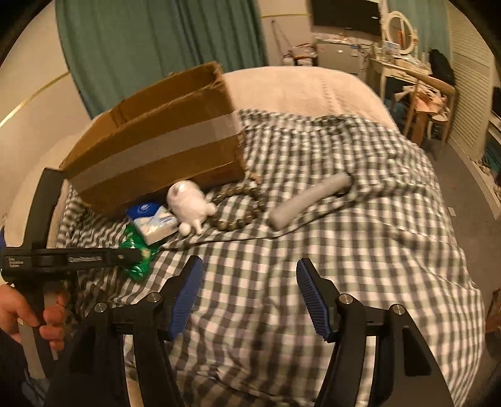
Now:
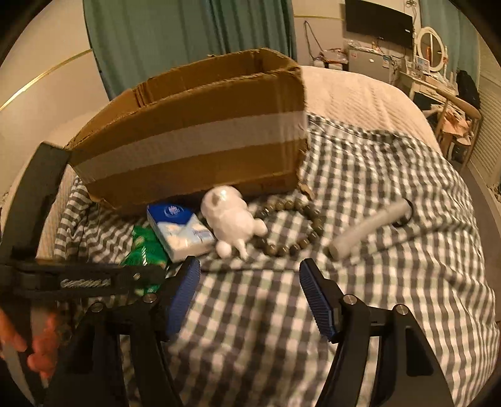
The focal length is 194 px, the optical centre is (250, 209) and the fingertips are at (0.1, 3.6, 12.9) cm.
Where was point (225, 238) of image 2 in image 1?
[185, 220]
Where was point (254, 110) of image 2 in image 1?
[192, 120]
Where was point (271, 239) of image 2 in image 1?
[223, 218]
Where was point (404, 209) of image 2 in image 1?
[343, 180]
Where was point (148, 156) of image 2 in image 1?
[122, 165]
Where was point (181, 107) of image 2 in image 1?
[141, 126]
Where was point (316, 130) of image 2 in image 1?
[265, 126]
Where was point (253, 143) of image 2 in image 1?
[197, 144]
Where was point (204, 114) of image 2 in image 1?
[157, 129]
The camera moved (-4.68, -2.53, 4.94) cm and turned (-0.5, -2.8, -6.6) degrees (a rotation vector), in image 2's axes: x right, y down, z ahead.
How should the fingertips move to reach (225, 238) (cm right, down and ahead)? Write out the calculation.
Same point in image 1: (185, 220)
Lens distortion: too large to triangulate
Depth ~ 18.8 cm
Right of the camera = (x - centre x) * depth / focal length = (225 - 250) * 18.8 / 194 = -2.4 cm
Down from the camera = (y - centre y) * depth / focal length = (238 - 209) * 18.8 / 194 = 2.8 cm
From the fingertips = (right, down, depth) - fingertips = (-2.4, 2.8, 18.8) - (0.1, 3.6, 12.9) = (-2.5, -0.8, 5.9) cm
Would the fingertips close on that exact spot? no
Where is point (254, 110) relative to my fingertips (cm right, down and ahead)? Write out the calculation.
Same point in image 1: (192, 120)
Lens distortion: too large to triangulate
Depth ~ 14.4 cm
Right of the camera ~ 0.4 cm
Down from the camera ~ -8.2 cm
From the fingertips = (right, down, depth) - fingertips = (0.4, -8.2, 14.4) - (0.1, 3.6, 12.9) = (0.3, -11.8, 1.5) cm
Would the fingertips close on that exact spot? no
